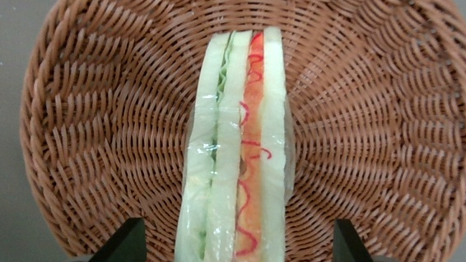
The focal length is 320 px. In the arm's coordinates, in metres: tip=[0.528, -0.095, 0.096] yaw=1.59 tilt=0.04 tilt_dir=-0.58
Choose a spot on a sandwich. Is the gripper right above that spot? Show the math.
Sandwich: pixel (237, 182)
Where the gripper would land: (242, 223)
Gap right in the image: about 0.000 m
Gap up in the image: about 0.027 m
Image right, in the arm's axes = (cos(yaw), sin(yaw)) = (cos(1.59), sin(1.59)) = (-0.019, 1.000)
Image up, in the arm's axes = (-sin(yaw), cos(yaw)) = (-1.000, -0.019)
Move = gap right * image right + gap up * image up = 0.000 * (-0.019, 1.000) + 0.027 * (-1.000, -0.019) = (-0.027, -0.001) m
Goal = tip + move = (0.528, -0.095) + (-0.027, -0.001) = (0.501, -0.096) m
Length of the move = sqrt((-0.027)^2 + (-0.001)^2) = 0.027 m
Lined up (within 0.02 m)? 0.027 >= 0.02, so no
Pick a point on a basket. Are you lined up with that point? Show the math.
Basket: pixel (396, 84)
Where the gripper would land: (242, 223)
Gap right in the image: about 0.104 m
Gap up in the image: about 0.063 m
Image right, in the arm's axes = (cos(yaw), sin(yaw)) = (cos(1.59), sin(1.59)) = (-0.019, 1.000)
Image up, in the arm's axes = (-sin(yaw), cos(yaw)) = (-1.000, -0.019)
Move = gap right * image right + gap up * image up = 0.104 * (-0.019, 1.000) + 0.063 * (-1.000, -0.019) = (-0.065, 0.103) m
Goal = tip + move = (0.528, -0.095) + (-0.065, 0.103) = (0.463, 0.008) m
Length of the move = sqrt((-0.065)^2 + 0.103^2) = 0.122 m
Lined up (within 0.02 m)? 0.122 >= 0.02, so no
